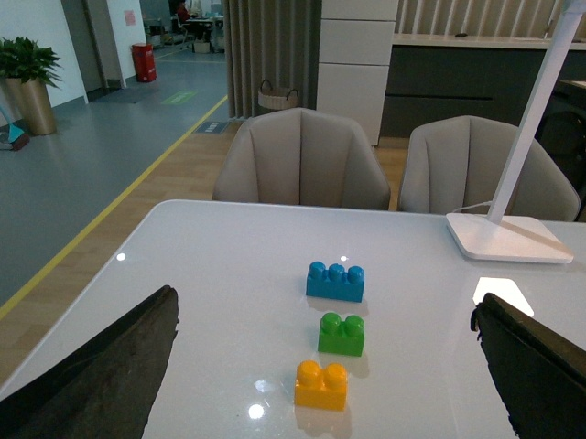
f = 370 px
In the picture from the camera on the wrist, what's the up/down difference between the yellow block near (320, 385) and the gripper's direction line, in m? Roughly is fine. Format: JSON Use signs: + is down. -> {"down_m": 0.31}
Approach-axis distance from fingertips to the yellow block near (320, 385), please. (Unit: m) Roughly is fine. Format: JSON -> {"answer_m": 0.20}
